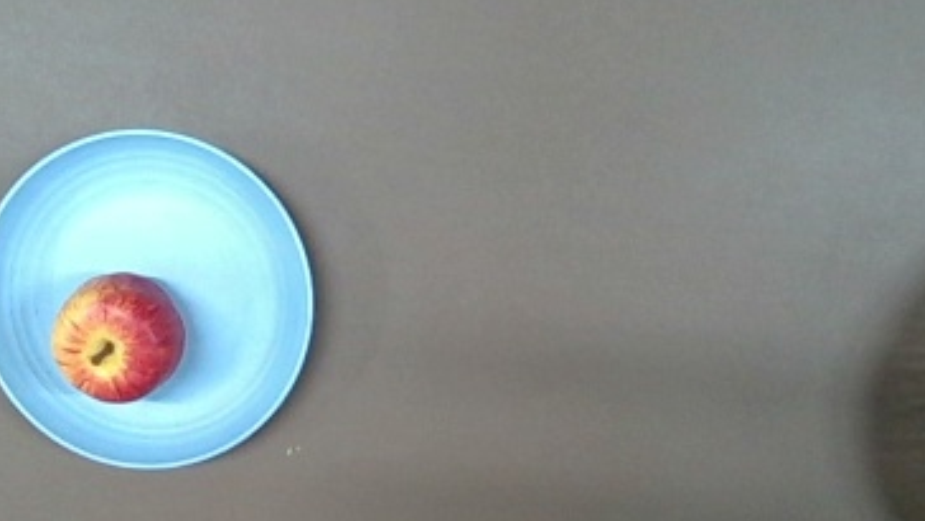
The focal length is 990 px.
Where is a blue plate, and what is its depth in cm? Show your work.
Pixel: (158, 204)
Opposite edges: (143, 130), (143, 466)
Span in pixels = 466 - 130 = 336 px
True span ~ 19.8 cm
Distance = focal length * true span / span in pixels = 990 * 19.8 / 336 = 58.3 cm
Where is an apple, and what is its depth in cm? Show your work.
Pixel: (118, 329)
Opposite edges: (72, 385), (164, 293)
Span in pixels = sqrt((164 - 72)**2 + (385 - 293)**2) = 130 px
True span ~ 7.2 cm
Distance = focal length * true span / span in pixels = 990 * 7.2 / 130 = 54.8 cm
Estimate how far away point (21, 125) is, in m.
0.583
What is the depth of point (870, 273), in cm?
59.2
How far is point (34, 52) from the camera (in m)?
0.575
